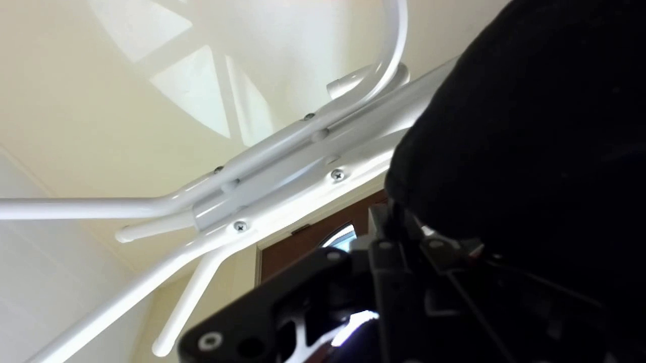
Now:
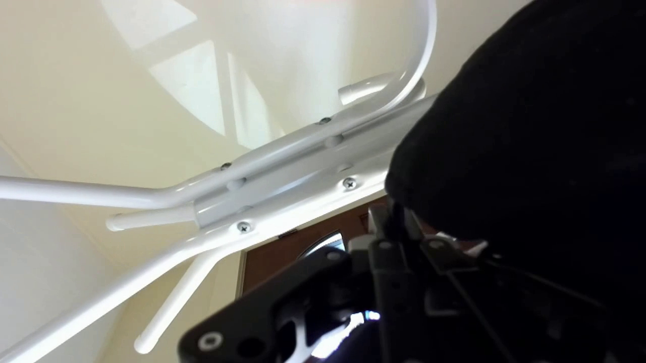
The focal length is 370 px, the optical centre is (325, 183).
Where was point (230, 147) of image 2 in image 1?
[234, 147]
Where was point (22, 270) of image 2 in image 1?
[49, 286]
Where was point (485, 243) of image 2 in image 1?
moved
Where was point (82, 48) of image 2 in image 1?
[84, 65]
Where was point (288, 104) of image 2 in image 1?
[289, 101]
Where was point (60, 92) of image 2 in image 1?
[67, 110]
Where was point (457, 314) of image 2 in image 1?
on the gripper
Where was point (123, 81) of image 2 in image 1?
[126, 94]
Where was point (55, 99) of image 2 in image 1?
[63, 118]
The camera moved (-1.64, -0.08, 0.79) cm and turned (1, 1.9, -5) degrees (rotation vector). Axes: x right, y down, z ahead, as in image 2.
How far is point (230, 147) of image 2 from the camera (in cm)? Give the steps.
Same point in image 1: (234, 147)
Lens distortion: small
With the camera's turn undone = (234, 147) rotated by (-1, -1.9, 5) degrees = (224, 145)
Parallax in x = 224 - 230 = -6 px, too small to triangulate
Estimated depth ≈ 164.8 cm
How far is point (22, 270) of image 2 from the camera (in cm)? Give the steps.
Same point in image 1: (49, 286)
Lens distortion: small
With the camera's turn undone = (49, 286) rotated by (-1, -1.9, 5) degrees = (20, 270)
Parallax in x = 20 - 22 = -2 px, too small to triangulate
Estimated depth ≈ 144.0 cm
